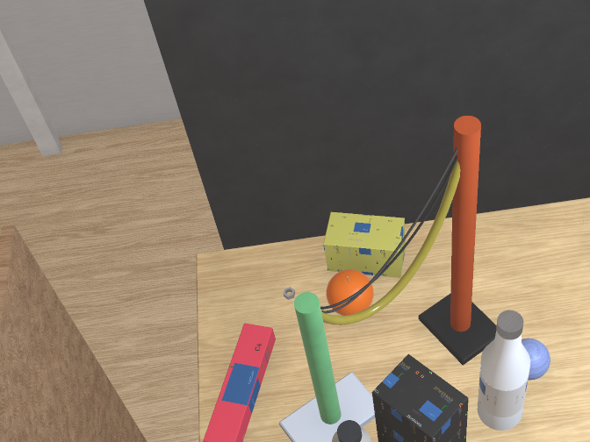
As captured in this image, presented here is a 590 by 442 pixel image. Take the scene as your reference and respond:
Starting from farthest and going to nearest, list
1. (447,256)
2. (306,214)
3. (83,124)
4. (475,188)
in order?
1. (83,124)
2. (306,214)
3. (447,256)
4. (475,188)

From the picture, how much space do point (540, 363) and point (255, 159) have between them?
0.69 metres

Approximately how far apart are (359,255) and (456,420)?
0.34m

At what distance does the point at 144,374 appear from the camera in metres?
2.14

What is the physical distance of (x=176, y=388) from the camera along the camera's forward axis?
2.11m

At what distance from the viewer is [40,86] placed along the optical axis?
8.257 feet

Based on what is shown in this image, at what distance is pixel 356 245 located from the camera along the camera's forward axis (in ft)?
4.34

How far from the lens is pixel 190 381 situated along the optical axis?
2114mm

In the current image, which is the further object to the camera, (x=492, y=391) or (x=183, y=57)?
(x=183, y=57)

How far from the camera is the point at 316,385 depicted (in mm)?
1131

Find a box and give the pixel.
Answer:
(363, 243)

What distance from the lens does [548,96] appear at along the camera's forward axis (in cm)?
159.2

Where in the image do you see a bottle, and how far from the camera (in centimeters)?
(504, 374), 108.1 centimeters

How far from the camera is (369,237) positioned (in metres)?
1.33

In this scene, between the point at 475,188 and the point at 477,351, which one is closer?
the point at 475,188

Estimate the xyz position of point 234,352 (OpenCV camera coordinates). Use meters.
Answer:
(-0.086, 0.189, 1.280)

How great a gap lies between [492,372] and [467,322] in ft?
0.58

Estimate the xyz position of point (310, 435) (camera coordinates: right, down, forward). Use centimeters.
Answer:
(2.1, 29.0, 120.9)

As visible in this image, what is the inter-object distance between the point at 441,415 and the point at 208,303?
1.521 feet
